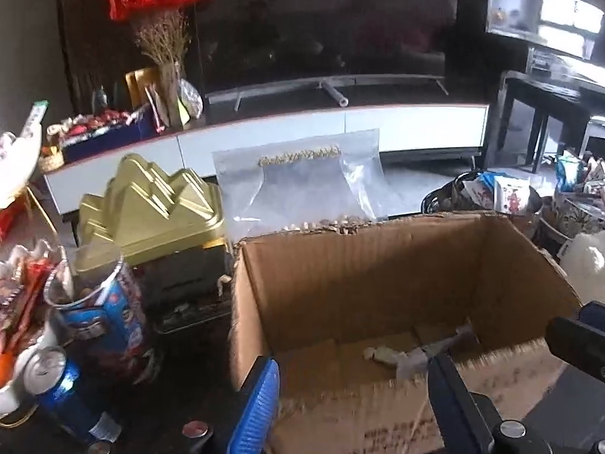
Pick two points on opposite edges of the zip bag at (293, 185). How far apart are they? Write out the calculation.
Actual size ≈ 20.6 cm
Opposite edges: (221, 197), (383, 172)
Size in pixels = √((383 − 221)² + (197 − 172)²) = 164 px
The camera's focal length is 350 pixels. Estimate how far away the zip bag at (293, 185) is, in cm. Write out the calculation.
Distance = focal length × actual size / size in pixels = 350 × 20.6 / 164 = 44.0 cm
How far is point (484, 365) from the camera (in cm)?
18.3
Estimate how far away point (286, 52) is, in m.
1.231
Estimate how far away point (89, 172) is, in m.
1.010
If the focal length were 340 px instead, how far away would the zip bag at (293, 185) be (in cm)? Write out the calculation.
Distance = focal length × actual size / size in pixels = 340 × 20.6 / 164 = 42.7 cm
